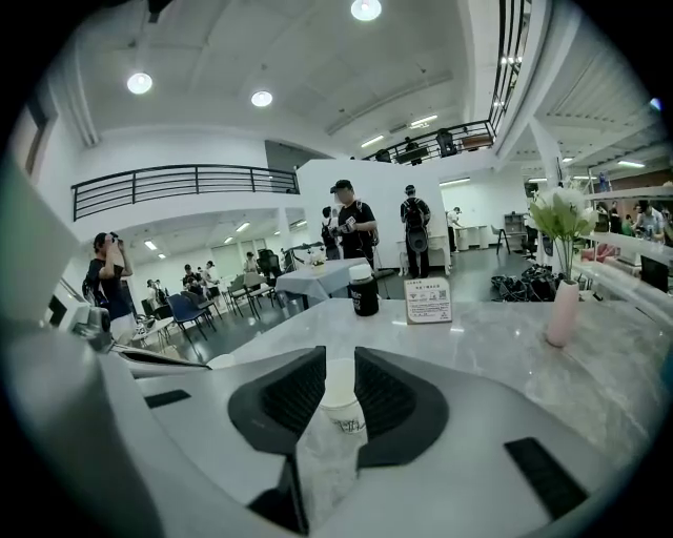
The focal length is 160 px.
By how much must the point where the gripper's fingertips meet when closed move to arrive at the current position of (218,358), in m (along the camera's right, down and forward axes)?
(-0.250, 0.131, 0.155)

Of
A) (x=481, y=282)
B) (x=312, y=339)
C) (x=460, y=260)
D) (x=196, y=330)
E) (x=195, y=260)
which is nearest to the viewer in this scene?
(x=312, y=339)

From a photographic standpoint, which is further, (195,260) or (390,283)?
(195,260)

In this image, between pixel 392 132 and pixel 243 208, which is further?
pixel 392 132

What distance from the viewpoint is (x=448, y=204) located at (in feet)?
12.930

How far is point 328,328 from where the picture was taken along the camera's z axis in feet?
1.544

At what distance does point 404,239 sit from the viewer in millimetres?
3158

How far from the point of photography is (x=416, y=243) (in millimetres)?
2677

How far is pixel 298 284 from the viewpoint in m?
1.365

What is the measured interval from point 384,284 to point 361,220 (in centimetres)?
151.6

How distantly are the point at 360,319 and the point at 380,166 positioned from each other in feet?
12.305

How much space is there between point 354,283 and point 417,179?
3428mm

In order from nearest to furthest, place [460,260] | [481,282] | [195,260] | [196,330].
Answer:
[481,282], [196,330], [460,260], [195,260]

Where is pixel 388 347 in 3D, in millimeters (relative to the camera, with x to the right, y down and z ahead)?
(109, 171, 332)

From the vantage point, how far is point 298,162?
4817 millimetres

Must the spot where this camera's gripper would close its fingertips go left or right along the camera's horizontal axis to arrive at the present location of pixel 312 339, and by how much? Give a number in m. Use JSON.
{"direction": "left", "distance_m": 0.070}

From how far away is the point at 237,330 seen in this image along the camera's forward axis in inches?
87.00

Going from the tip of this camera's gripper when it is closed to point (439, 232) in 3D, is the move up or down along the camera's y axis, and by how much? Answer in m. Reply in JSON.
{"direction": "up", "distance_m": 0.832}

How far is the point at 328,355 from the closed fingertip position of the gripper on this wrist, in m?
0.280

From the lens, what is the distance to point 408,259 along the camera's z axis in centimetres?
296.1

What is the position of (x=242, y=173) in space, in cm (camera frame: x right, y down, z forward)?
(-256.3, -257.4, 338.7)

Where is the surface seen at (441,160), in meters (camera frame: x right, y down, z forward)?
(2.746, -3.049, 3.366)

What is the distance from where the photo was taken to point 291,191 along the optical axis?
15.288 ft

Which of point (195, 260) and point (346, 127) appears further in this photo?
point (346, 127)

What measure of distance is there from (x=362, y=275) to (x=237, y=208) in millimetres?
4160

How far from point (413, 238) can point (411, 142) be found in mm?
3830

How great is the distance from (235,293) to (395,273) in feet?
11.065
